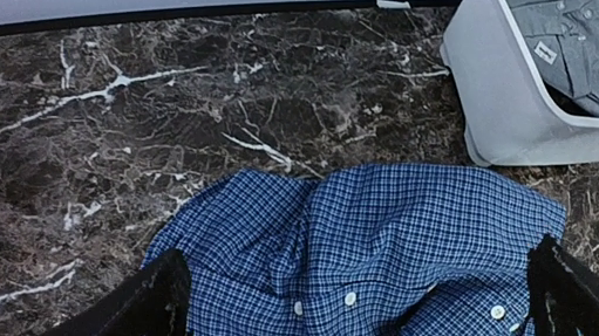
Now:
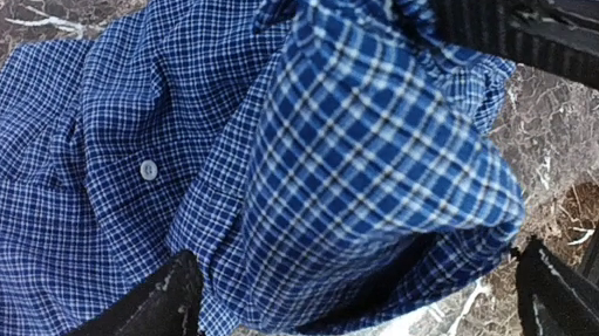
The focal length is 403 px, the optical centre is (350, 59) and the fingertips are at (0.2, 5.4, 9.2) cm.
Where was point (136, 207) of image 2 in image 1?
[335, 323]
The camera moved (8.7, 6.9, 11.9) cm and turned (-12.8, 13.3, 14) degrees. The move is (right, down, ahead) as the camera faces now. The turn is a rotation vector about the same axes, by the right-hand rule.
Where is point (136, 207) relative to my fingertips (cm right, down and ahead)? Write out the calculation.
Same point in image 1: (335, 323)
Lens distortion: too large to triangulate
Depth by eye ≈ 20.1 cm
Right of the camera ≈ -12.5 cm
Down from the camera ≈ 8.6 cm
Offset = (right, down, depth) − fingertips = (-12.5, 8.6, 20.1) − (0.2, 5.4, 9.2) = (-12.7, 3.2, 10.9) cm
Between the fingers? no
